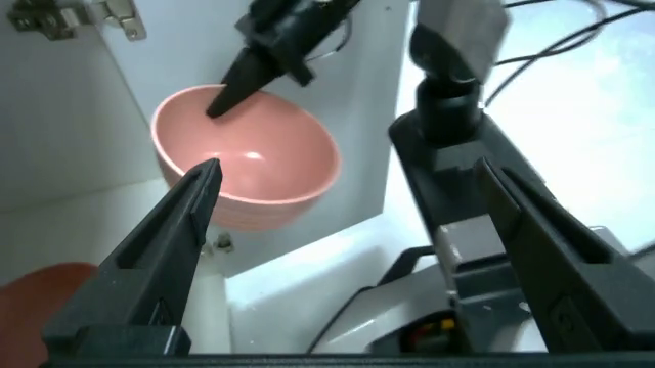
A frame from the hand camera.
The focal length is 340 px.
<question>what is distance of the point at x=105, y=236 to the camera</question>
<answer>roughly 0.430 m</answer>
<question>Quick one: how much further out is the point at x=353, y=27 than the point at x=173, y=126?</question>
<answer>roughly 0.128 m</answer>
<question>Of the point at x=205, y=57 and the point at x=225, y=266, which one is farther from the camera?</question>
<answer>the point at x=225, y=266</answer>
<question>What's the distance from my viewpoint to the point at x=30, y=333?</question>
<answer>roughly 0.319 m</answer>
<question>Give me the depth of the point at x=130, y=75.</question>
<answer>roughly 0.361 m</answer>
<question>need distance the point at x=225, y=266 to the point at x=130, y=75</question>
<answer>roughly 0.389 m</answer>
